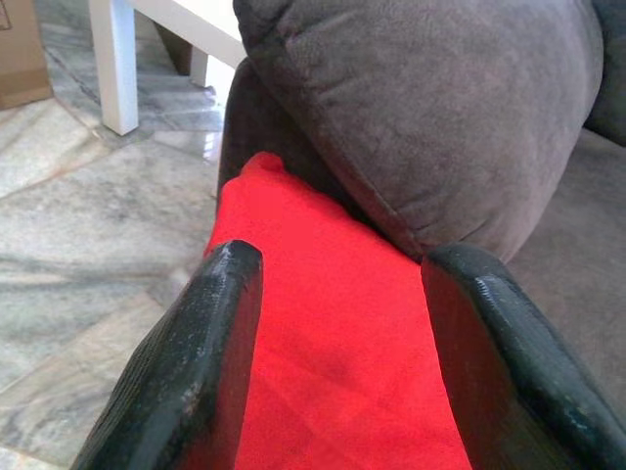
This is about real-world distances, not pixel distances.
Work out how far the point at <387, 89> is from the point at <468, 98>. Answer in a sentence. -> The segment joining the point at <387, 89> and the point at <468, 98> has a length of 0.048m.
Work out how far the point at <66, 319> is from the point at <604, 319>. Answer in a sentence. -> The segment joining the point at <66, 319> and the point at <604, 319> has a length of 0.682m.
Work out how far the point at <466, 100> is from the point at <481, 246>. Answer in a sentence. -> The segment joining the point at <466, 100> and the point at <481, 246> has a length of 0.091m.
What distance is the point at <481, 246> from the camera at? Answer in a sentence. -> From the viewpoint of this photo, the point at <481, 246> is 0.253m away.
I'm trying to figure out if the point at <66, 319> or the point at <466, 100> is closer to the camera. Which? Answer in a sentence. -> Of the point at <66, 319> and the point at <466, 100>, the lower depth value goes to the point at <466, 100>.
So how far away from us is the point at <604, 319> in this picture? Answer in a sentence. -> Judging by eye, the point at <604, 319> is 0.321m from the camera.
How far is the point at <158, 339> from me, looking through this camera? Answer in a sentence. -> In this image, the depth of the point at <158, 339> is roughly 0.063m.
